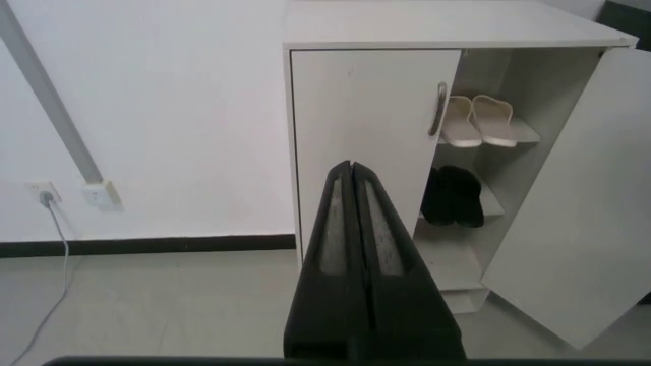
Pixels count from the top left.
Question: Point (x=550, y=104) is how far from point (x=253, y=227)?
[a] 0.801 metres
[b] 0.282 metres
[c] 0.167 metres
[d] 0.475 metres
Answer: a

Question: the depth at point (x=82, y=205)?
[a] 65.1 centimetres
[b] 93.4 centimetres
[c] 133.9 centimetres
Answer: b

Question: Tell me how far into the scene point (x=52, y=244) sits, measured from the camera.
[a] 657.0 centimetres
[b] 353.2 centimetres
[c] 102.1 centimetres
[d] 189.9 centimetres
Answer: c

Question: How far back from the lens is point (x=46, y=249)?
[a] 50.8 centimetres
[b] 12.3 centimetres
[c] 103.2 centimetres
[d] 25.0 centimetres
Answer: c

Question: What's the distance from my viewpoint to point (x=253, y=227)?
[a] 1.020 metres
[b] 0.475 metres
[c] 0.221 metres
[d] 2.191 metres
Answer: a

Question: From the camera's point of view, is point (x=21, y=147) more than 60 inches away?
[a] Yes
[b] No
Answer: b

